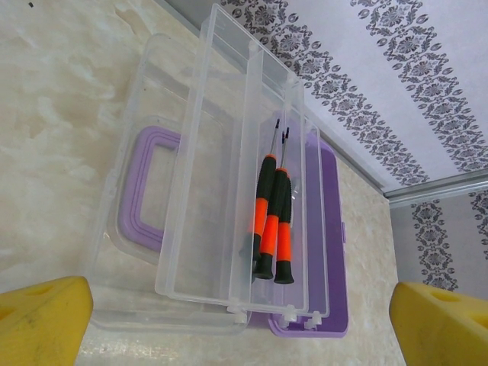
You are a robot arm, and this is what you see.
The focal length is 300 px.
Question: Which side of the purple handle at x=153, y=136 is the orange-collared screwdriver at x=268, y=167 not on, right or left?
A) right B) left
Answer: B)

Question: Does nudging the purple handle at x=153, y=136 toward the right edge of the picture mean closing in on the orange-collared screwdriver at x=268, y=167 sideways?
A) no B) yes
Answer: B)

